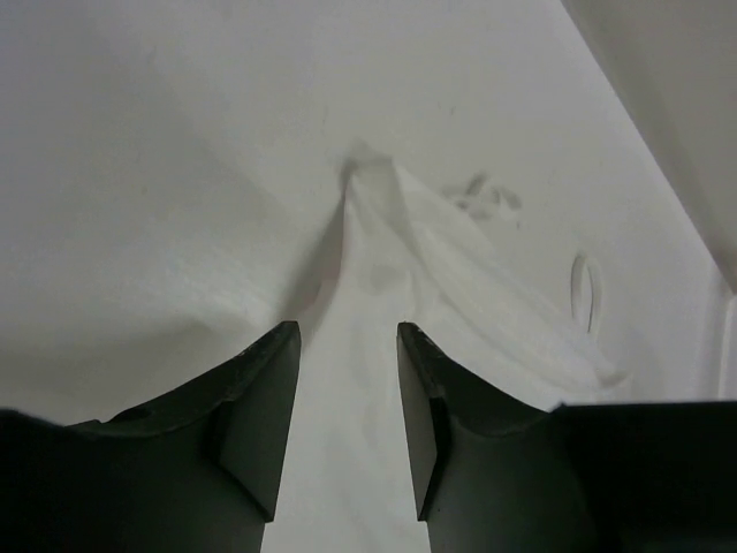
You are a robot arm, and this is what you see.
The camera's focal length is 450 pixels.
**Question:** Which is farther from the spot the photo was taken from, the spot at column 137, row 125 or the spot at column 654, row 331?
**Answer:** the spot at column 654, row 331

**Question:** Which object, the spot at column 447, row 159 or the spot at column 521, row 161, has more distance to the camera?
**Answer:** the spot at column 521, row 161

**Question:** Estimate the camera's range to the spot at column 716, row 249.
**Answer:** roughly 589 mm

**Question:** Tell me how far into the scene the spot at column 243, row 267 sits, measured from the camera.
**Answer:** roughly 189 mm

**Question:** i need the depth for the spot at column 508, row 244
**Answer:** roughly 304 mm

**Question:** How far do you reckon the spot at column 447, row 159 is from the spot at column 243, row 267?
**Answer:** roughly 146 mm

**Question:** distance from the spot at column 716, row 249 to the spot at column 137, row 125?
**Answer:** roughly 700 mm

